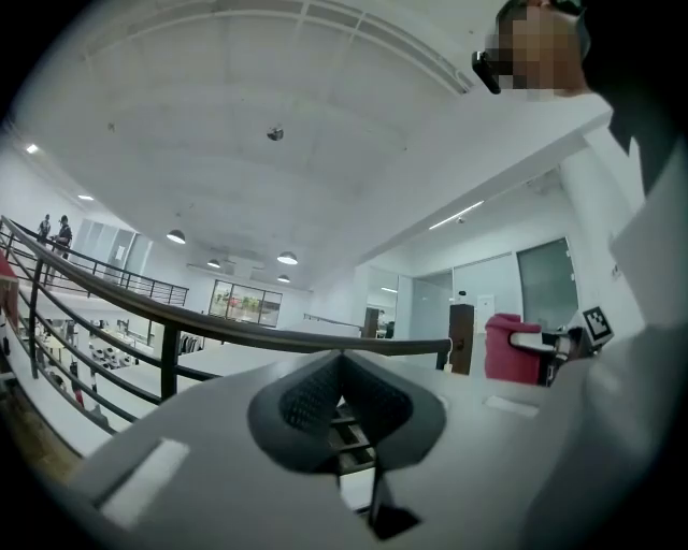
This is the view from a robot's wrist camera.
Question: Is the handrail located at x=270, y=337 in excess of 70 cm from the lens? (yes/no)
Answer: no

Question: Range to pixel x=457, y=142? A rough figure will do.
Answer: 109 cm

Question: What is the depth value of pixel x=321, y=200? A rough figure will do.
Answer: 341 cm

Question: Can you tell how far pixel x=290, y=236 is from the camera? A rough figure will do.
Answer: 487 cm

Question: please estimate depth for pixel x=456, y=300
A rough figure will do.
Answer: 271 cm

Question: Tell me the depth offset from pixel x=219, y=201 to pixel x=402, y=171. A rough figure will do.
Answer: -151 cm

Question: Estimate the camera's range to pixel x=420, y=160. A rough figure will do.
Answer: 158 cm

